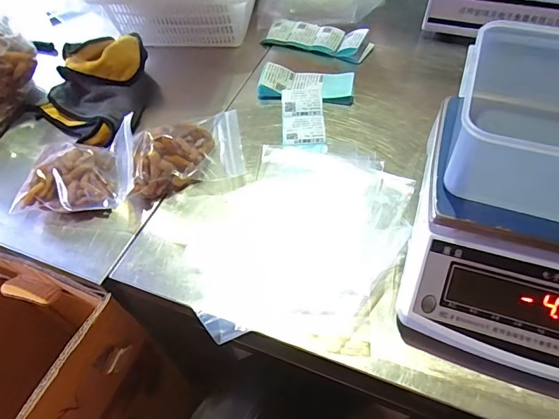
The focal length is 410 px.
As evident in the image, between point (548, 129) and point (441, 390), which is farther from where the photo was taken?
point (548, 129)

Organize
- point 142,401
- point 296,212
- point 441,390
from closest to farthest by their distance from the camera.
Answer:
1. point 441,390
2. point 296,212
3. point 142,401

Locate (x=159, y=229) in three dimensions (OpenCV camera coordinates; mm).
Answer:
(-157, 26, 535)

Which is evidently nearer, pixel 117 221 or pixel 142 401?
pixel 117 221

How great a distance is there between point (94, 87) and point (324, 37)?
0.41 metres

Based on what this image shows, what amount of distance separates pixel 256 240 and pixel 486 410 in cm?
30.3

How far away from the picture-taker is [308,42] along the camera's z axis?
0.76 metres

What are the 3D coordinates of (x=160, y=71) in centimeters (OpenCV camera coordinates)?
(-23.7, -27.6, 81.5)

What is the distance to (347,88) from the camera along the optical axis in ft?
2.18

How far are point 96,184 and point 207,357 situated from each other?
415mm

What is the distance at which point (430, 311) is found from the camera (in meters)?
0.41

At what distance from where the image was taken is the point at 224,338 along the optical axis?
438 mm

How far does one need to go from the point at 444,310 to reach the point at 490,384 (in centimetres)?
8.4

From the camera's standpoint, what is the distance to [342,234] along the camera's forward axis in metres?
0.52

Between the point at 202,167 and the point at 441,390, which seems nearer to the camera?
the point at 441,390

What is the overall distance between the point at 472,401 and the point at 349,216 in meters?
0.24

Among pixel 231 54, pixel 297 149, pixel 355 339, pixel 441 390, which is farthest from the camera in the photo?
pixel 231 54

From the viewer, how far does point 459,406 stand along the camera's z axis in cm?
39.4

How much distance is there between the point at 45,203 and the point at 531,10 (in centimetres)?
82.6

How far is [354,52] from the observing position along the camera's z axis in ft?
2.38

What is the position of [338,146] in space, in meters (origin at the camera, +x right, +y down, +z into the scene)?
(0.086, -0.092, 0.593)

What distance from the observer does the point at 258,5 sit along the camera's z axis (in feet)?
2.88

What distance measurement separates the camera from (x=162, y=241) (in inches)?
20.53
